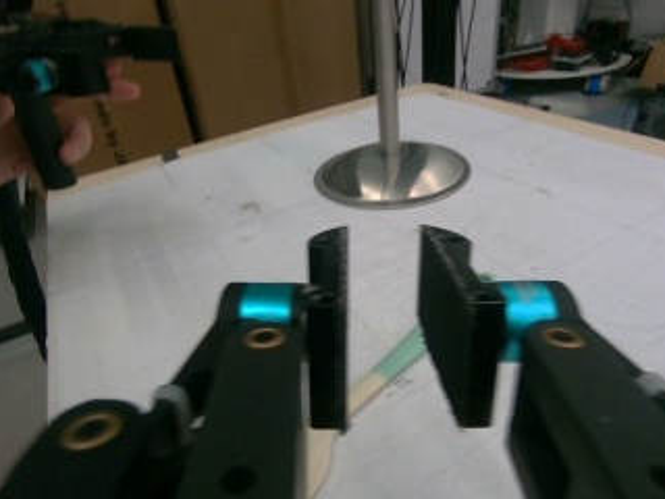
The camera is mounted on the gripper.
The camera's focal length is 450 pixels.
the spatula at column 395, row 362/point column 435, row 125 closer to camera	the spatula at column 395, row 362
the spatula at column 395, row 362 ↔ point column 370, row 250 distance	110 mm
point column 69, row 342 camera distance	282 mm
